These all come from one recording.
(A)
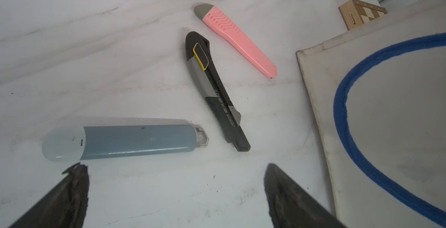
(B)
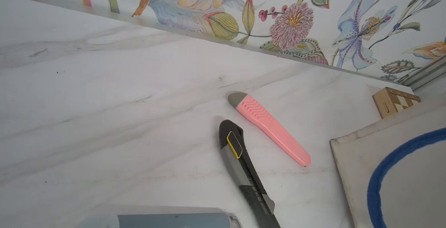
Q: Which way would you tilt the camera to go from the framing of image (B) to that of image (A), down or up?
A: down
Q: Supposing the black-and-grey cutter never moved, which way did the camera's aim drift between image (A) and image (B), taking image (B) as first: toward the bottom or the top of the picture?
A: the bottom
